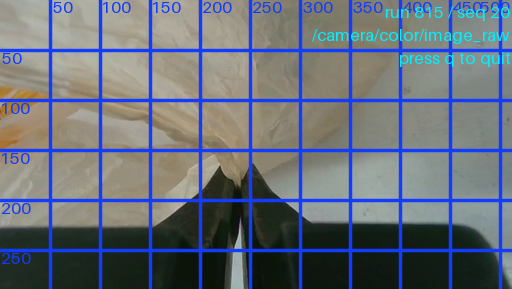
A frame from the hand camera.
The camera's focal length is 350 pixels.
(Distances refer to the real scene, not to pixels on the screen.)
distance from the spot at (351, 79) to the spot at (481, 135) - 79 millimetres
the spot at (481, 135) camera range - 180 millimetres
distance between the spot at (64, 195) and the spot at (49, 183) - 17 millimetres
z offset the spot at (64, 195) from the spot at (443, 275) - 264 millimetres
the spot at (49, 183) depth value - 298 millimetres
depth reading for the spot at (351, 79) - 224 millimetres
